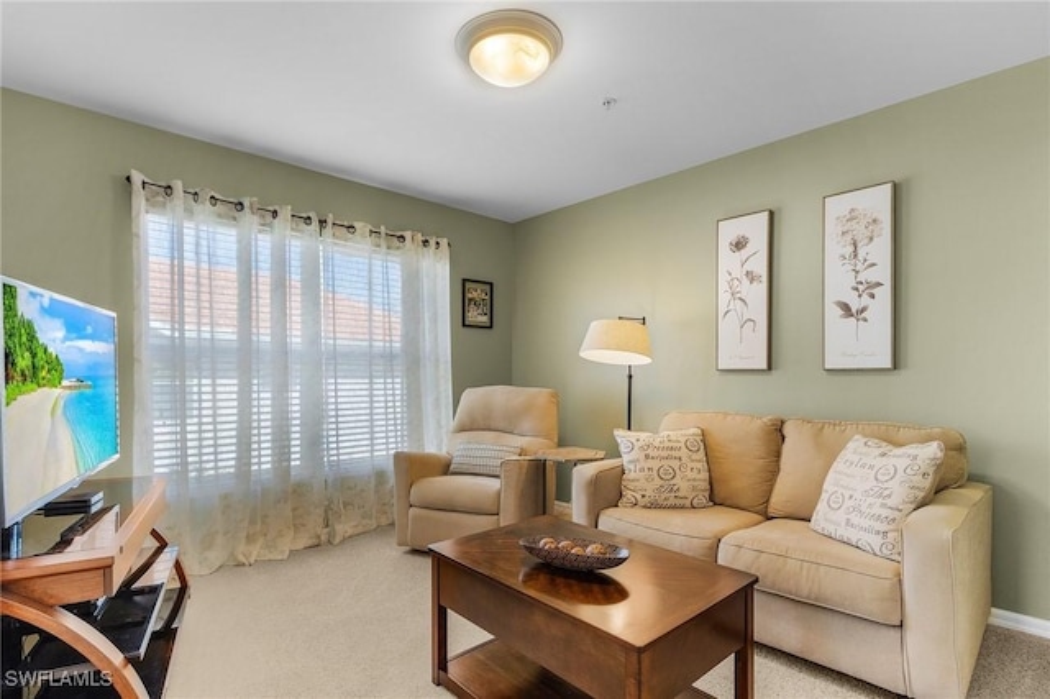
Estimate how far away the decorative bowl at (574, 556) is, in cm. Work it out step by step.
Opposite edges: (521, 546), (629, 557)
Real size ~ 33.8 cm
Size in pixels = sqrt((629 - 521)**2 + (557 - 546)**2) = 109 px
Focal length ~ 520 px
Depth = focal length * real size / size in pixels = 520 * 33.8 / 109 = 161.2 cm
